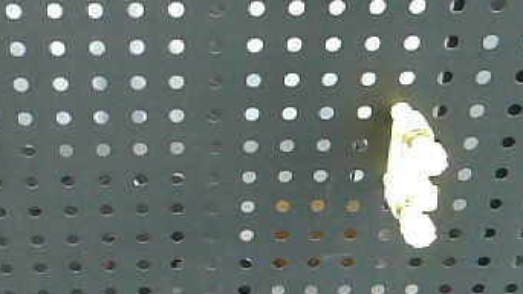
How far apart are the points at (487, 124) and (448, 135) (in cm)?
1.7
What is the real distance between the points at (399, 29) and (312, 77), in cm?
3.9
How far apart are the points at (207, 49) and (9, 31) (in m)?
0.078
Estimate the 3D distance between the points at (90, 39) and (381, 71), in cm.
11.9
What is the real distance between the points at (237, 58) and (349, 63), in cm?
4.5
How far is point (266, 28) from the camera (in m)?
0.298
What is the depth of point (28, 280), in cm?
35.1
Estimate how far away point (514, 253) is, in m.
0.352
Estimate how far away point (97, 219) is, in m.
0.338
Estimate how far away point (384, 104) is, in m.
0.314
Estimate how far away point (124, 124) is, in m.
0.317
